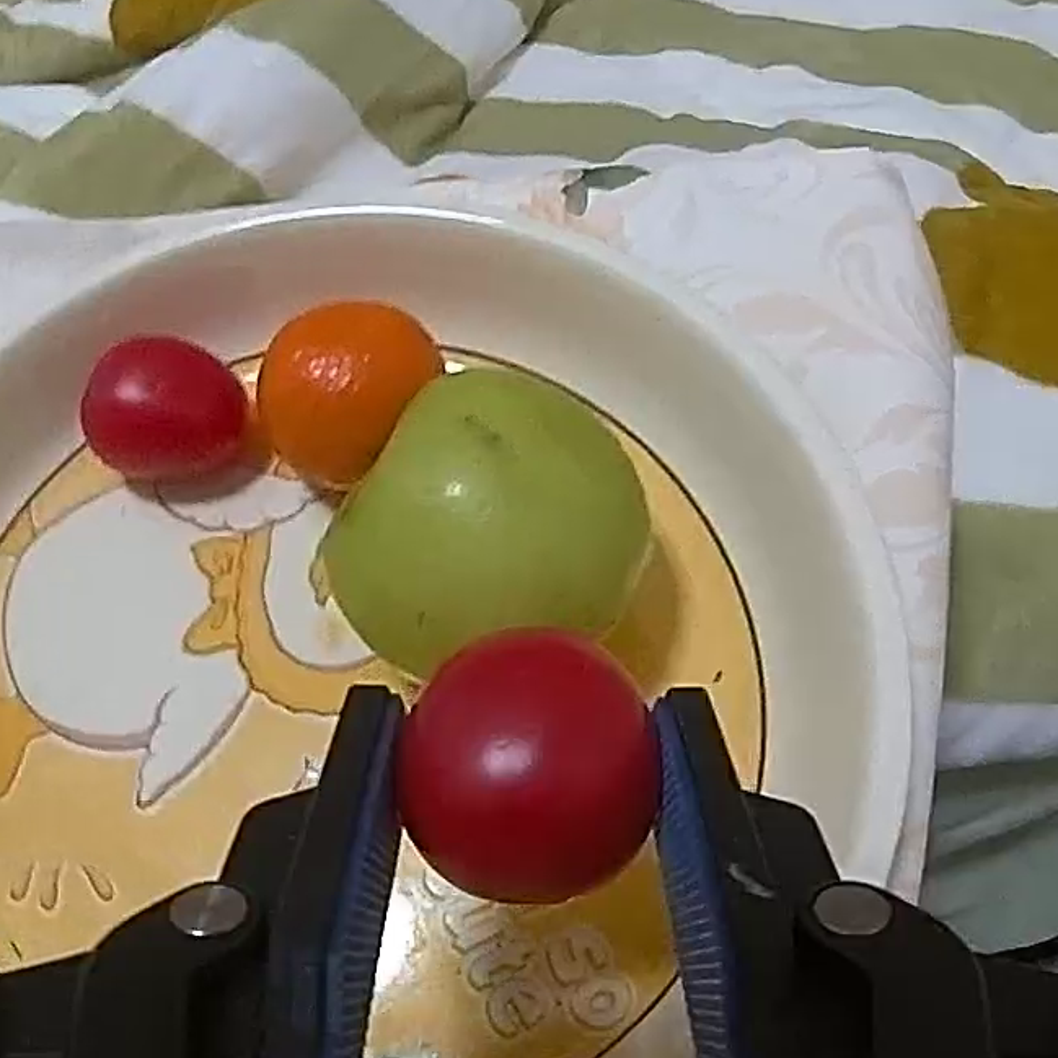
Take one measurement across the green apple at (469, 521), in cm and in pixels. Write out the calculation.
Real span ≈ 4.3 cm
Opposite edges: (377, 460), (617, 619)
Span in the image = √((617 - 377)² + (619 - 460)²) = 288 px
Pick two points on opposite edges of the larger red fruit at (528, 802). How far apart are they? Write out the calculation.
Real span ≈ 3.2 cm
Opposite edges: (528, 630), (528, 902)
Span in the image = 902 - 630 = 272 px
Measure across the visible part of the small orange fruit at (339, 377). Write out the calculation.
Real span ≈ 3.5 cm
Opposite edges: (281, 456), (393, 306)
Span in the image = √((393 - 281)² + (456 - 306)²) = 187 px
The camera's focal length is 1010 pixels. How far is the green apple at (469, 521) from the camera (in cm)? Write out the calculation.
Depth = focal length × real span / span in the image = 1010 × 4.3 / 288 = 15.1 cm
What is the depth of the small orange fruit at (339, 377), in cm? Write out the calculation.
Depth = focal length × real span / span in the image = 1010 × 3.5 / 187 = 18.9 cm
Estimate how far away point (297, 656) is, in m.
0.183
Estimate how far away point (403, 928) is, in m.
0.155
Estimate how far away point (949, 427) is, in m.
0.199
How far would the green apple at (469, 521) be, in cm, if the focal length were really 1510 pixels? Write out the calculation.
Depth = focal length × real span / span in the image = 1510 × 4.3 / 288 = 22.5 cm
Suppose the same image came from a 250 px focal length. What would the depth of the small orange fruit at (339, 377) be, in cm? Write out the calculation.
Depth = focal length × real span / span in the image = 250 × 3.5 / 187 = 4.7 cm
